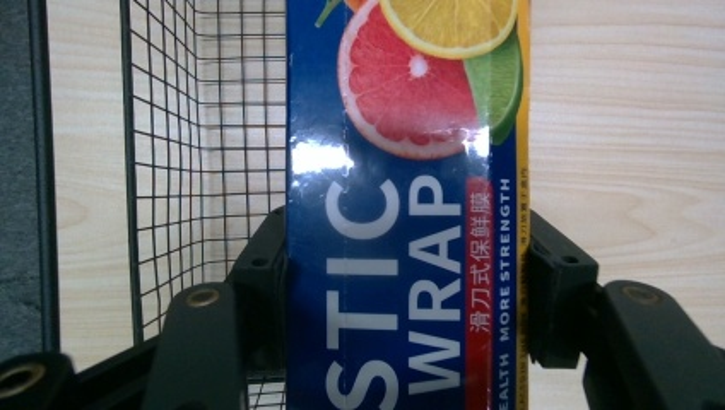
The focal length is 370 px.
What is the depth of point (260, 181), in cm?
21.7
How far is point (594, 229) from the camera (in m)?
0.23
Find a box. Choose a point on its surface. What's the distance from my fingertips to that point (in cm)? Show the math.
Where the fingertips would meet: at (394, 229), depth: about 11.4 cm
Box: at (409, 74), depth: about 7.5 cm
Forward = object depth - fingertip depth = 7.5 - 11.4 = -3.9 cm
Right of the fingertips: about 0.0 cm
Down from the fingertips: about -3.4 cm
Distance = sqrt(forward^2 + right^2 + down^2) = sqrt((-3.9)^2 + 0.0^2 + (-3.4)^2) = 5.2 cm
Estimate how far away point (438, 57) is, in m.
0.07
